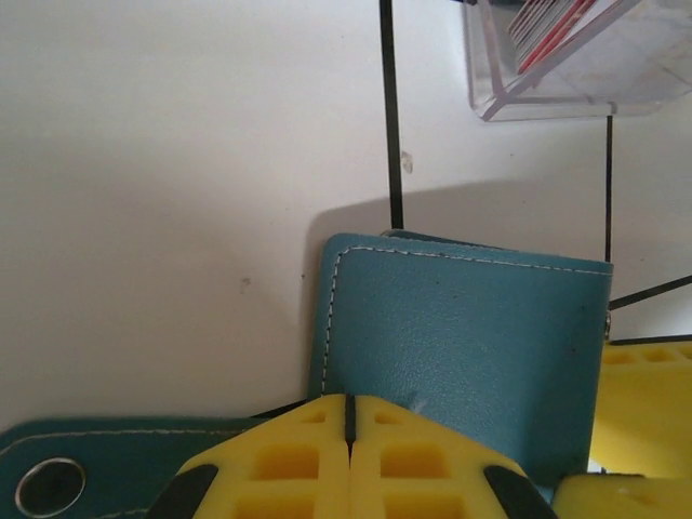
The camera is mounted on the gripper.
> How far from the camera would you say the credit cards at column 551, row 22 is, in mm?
Approximately 105 millimetres.
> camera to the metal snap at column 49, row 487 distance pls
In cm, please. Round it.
Close to 7 centimetres.
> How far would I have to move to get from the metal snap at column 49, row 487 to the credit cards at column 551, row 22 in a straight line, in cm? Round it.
My estimate is 15 centimetres.
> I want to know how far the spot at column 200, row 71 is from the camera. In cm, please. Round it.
8 centimetres, roughly.
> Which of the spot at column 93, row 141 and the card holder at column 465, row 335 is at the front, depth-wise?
The nearer one is the spot at column 93, row 141.
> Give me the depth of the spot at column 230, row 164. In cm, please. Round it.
Roughly 9 centimetres from the viewpoint.
